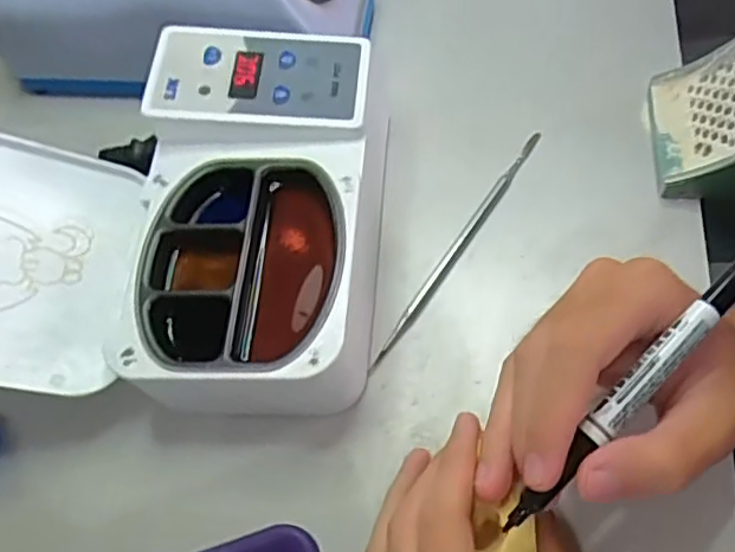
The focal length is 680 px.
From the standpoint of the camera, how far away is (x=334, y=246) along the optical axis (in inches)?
13.15

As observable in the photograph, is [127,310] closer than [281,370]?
No

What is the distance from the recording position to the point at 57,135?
1.573ft

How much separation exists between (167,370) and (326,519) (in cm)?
9.9

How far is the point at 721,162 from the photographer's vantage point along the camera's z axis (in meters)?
0.34

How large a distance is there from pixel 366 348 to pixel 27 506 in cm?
18.3

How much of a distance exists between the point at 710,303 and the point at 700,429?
0.04m

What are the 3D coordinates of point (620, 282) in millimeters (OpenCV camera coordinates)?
(91, 2, 236)

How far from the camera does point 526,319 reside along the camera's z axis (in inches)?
13.56

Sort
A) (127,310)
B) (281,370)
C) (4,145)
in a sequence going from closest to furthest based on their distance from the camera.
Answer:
(281,370) < (127,310) < (4,145)

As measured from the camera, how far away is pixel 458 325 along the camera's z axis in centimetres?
34.7

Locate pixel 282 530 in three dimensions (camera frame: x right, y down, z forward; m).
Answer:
(-0.031, 0.094, 0.252)

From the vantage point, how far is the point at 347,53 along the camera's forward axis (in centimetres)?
37.1

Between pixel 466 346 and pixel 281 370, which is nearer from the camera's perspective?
pixel 281 370

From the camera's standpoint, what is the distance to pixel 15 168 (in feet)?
1.22

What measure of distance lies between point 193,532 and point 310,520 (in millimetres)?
56

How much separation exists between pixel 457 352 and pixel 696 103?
194mm

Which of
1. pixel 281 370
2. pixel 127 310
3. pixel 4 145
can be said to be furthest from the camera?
pixel 4 145

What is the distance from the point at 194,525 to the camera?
33.1cm

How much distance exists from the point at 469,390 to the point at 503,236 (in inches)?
3.45

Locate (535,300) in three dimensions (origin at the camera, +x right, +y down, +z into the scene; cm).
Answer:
(8.8, 1.3, 34.9)

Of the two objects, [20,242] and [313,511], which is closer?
[313,511]

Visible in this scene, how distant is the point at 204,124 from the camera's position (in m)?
0.36
